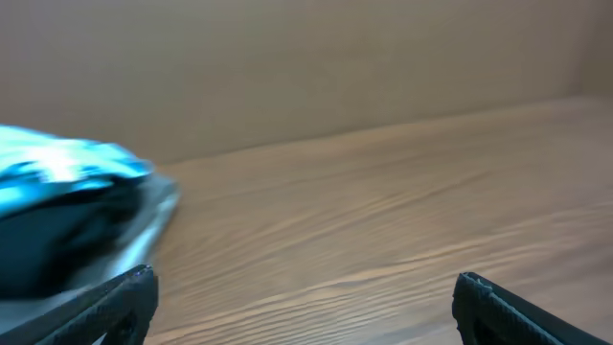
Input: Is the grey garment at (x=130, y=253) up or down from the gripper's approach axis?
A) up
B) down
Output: B
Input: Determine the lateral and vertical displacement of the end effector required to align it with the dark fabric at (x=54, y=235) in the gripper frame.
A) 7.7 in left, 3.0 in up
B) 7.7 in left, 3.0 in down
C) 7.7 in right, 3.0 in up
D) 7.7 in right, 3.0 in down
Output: B
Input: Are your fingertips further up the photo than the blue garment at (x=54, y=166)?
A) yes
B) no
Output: B
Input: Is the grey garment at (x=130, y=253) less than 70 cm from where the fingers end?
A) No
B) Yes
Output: B
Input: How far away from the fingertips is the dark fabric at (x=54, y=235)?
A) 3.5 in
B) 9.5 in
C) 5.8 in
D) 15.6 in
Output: B
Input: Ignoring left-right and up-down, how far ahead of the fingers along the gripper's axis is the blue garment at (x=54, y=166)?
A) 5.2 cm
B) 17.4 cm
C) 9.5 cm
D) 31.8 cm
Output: B
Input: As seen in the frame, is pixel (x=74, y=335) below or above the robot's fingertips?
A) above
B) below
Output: B
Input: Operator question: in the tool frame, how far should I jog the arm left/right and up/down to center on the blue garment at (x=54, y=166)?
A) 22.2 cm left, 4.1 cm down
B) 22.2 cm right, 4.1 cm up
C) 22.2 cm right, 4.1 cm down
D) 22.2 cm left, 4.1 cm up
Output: A
